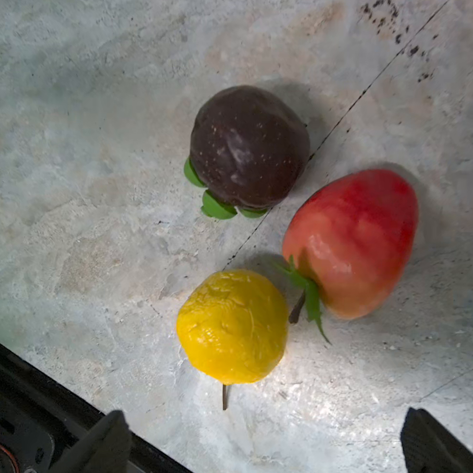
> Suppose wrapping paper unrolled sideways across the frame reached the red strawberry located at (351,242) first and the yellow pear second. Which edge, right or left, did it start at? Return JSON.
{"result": "right"}
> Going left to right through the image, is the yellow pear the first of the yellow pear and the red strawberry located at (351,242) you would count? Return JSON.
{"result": "yes"}
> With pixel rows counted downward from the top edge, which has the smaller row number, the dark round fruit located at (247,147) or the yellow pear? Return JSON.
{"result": "the dark round fruit"}
